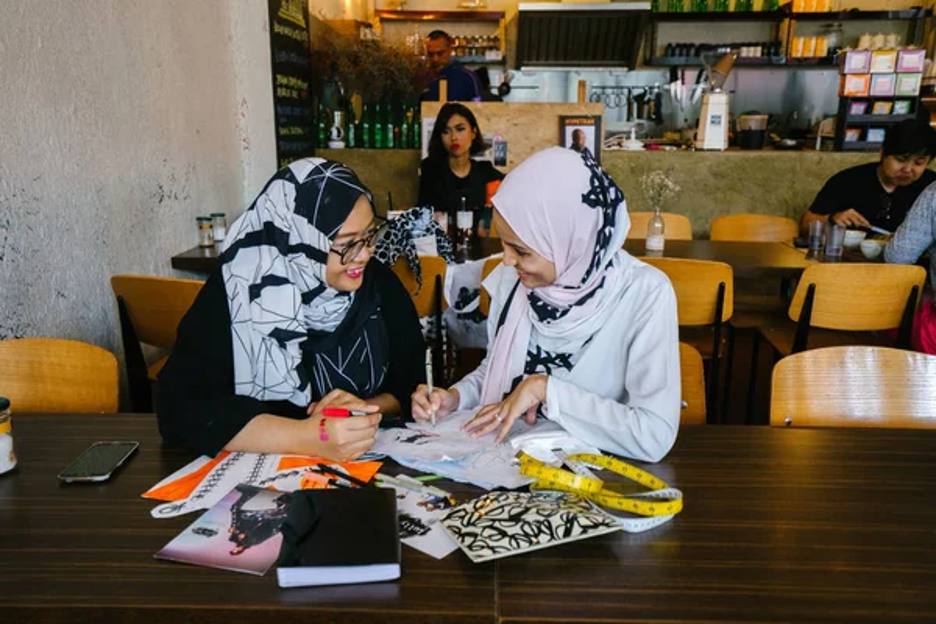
[request] 0.065 meters of clearance, enough for the black notebook located at x=339, y=537?
[reply] no
[request] Figure out whether the smartphone or the black notebook located at x=339, y=537 is nearer the camera. Answer in a sentence.
[reply] The nearer one is the black notebook.
[request] What's the overall length of the spiral notebook located at x=523, y=523? Tell me briefly.
[reply] 0.20 meters or so.
[request] Which is the more faraway one, the spiral notebook located at x=523, y=523 or the pen located at x=429, y=384? Answer in a sentence.
[reply] It would be the pen.
